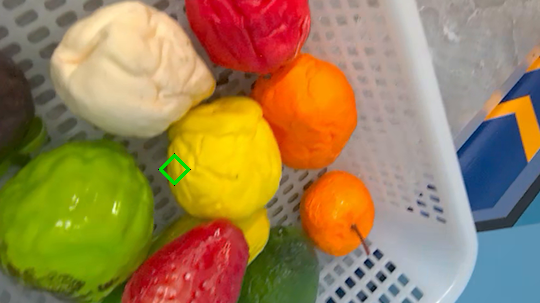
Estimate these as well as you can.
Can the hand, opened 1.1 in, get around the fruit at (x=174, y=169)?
nope

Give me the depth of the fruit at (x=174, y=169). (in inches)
9.9

